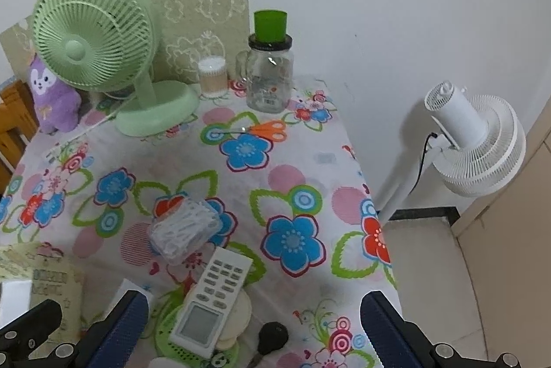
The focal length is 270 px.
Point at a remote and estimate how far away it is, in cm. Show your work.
Location: (212, 304)
Edges: (189, 292), (232, 311)
Apparent span = sqrt((232 - 189)**2 + (311 - 292)**2) = 47 px
Actual span ~ 4.8 cm
Distance from the camera = focal length * actual span / apparent span = 270 * 4.8 / 47 = 27.6 cm
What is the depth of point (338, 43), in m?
0.472
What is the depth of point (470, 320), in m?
0.898
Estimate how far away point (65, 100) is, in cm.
42.7
